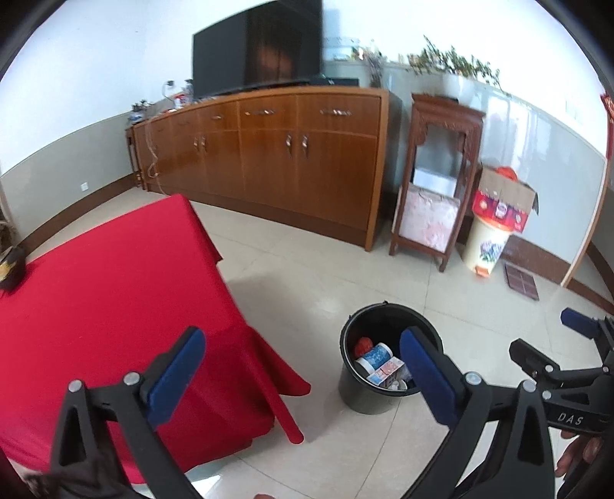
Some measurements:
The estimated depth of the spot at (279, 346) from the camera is 28 inches.
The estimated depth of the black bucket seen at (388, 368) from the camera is 19 inches.
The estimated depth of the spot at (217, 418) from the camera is 12 inches.
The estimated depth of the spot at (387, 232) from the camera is 51 inches.
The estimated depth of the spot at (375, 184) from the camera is 37 inches.
